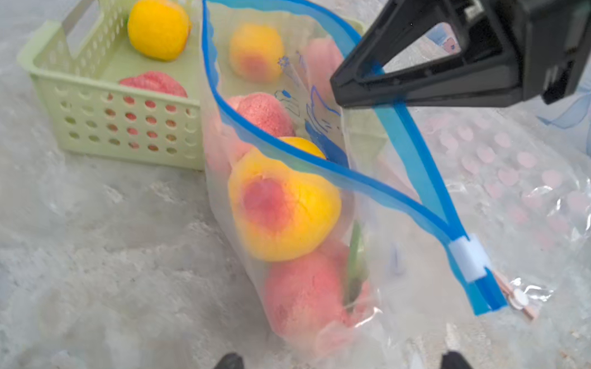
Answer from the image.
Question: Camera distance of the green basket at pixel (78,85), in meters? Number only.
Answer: 0.289

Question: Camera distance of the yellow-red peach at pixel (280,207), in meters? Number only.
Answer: 0.180

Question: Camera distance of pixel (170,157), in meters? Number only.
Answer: 0.344

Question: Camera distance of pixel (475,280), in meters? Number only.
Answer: 0.129

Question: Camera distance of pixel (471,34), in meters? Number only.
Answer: 0.131

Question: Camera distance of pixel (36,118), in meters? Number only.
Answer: 0.362

